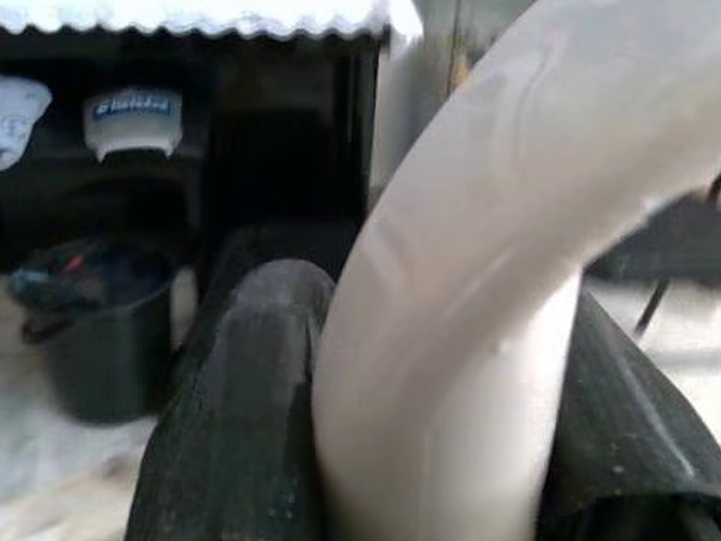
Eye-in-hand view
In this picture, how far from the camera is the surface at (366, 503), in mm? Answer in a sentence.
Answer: Relative to the camera, the surface at (366, 503) sits at a depth of 61 mm.
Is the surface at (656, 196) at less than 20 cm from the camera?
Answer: yes
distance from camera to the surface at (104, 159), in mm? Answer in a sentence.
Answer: Relative to the camera, the surface at (104, 159) sits at a depth of 1153 mm.
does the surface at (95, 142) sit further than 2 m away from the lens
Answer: no
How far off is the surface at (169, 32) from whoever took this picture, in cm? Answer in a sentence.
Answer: The distance from the camera to the surface at (169, 32) is 117.1 cm.
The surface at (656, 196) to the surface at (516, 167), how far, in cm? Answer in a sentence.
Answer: Measured point to point, the surface at (656, 196) and the surface at (516, 167) are 1.5 cm apart.
